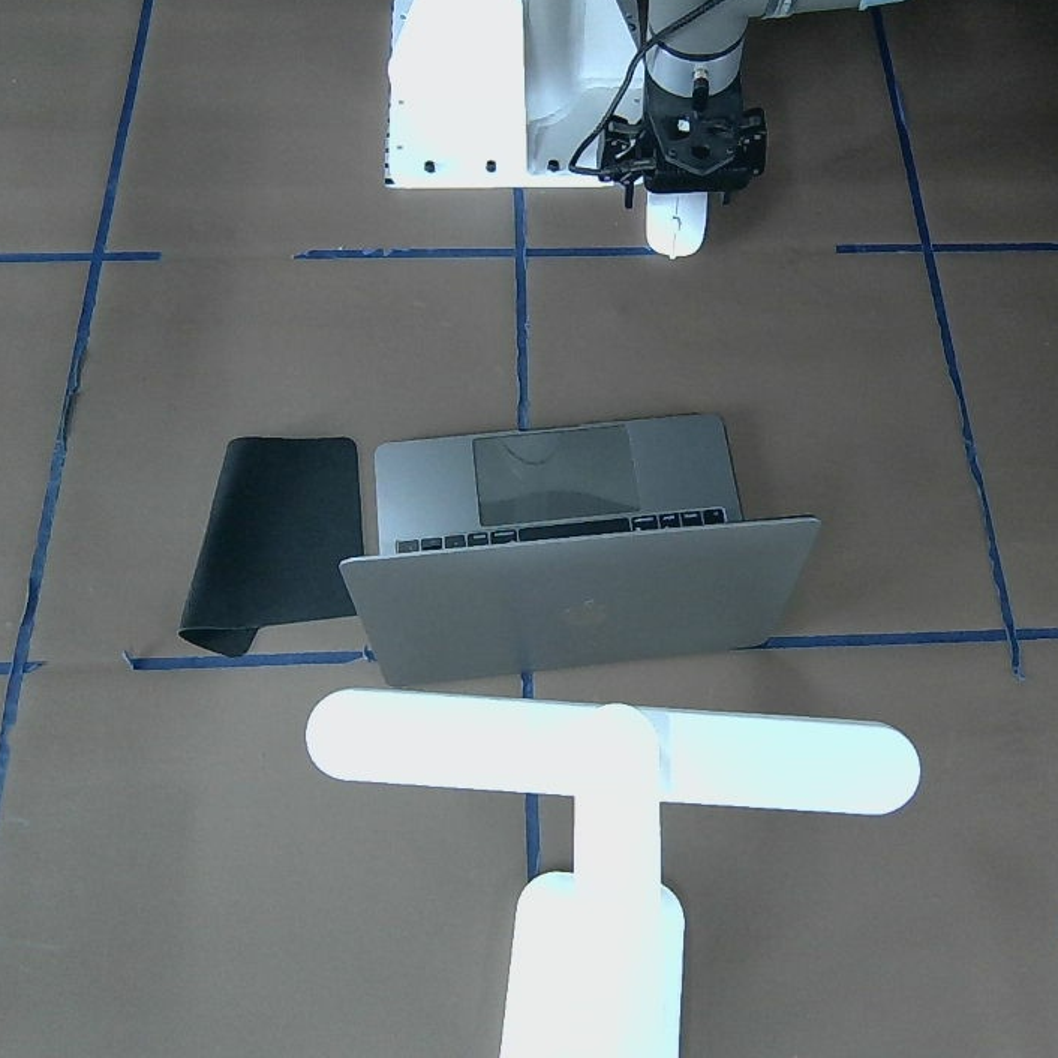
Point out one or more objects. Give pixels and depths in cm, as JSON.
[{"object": "grey laptop", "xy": [603, 549], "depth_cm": 65.6}]
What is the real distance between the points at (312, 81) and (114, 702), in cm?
66.0
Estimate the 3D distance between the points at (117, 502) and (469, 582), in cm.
39.1
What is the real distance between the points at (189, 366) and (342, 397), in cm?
14.0
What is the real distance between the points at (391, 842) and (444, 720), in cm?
35.2
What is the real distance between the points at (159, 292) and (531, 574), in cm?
53.0
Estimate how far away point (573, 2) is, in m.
0.947
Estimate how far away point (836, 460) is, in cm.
92.2
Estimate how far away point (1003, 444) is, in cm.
93.4
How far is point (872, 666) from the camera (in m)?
0.845
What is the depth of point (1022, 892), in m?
0.774
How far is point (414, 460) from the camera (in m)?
0.886
